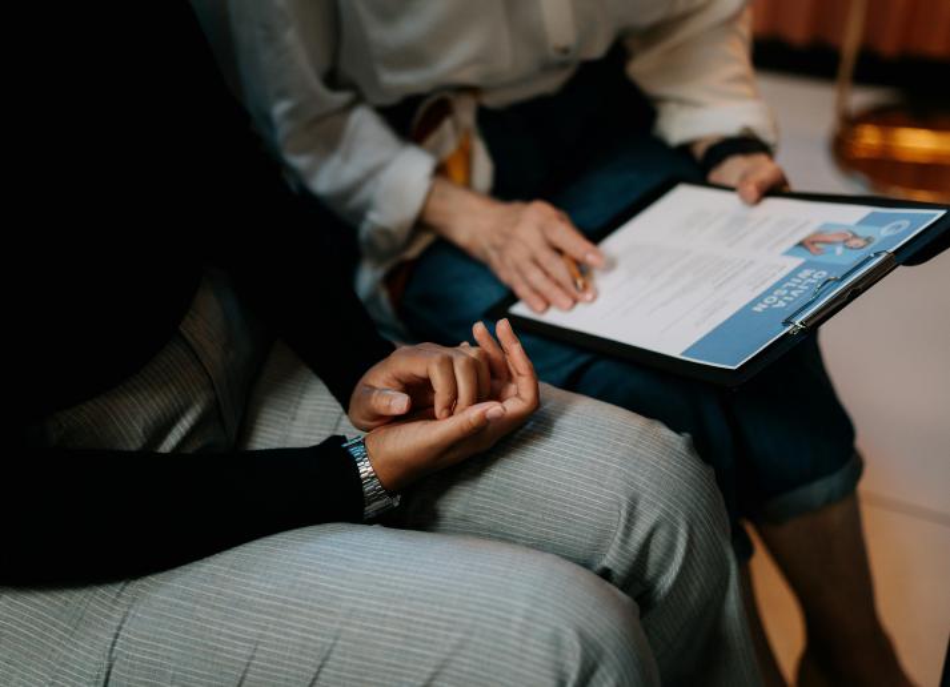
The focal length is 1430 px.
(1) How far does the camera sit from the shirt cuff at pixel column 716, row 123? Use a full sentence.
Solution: The shirt cuff at pixel column 716, row 123 has a depth from the camera of 47.4 in.
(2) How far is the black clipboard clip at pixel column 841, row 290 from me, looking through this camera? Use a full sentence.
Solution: Looking through the camera, the black clipboard clip at pixel column 841, row 290 is about 36.0 in away.
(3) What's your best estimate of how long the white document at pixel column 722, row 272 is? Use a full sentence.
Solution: The physical length of the white document at pixel column 722, row 272 comes to roughly 12.2 in.
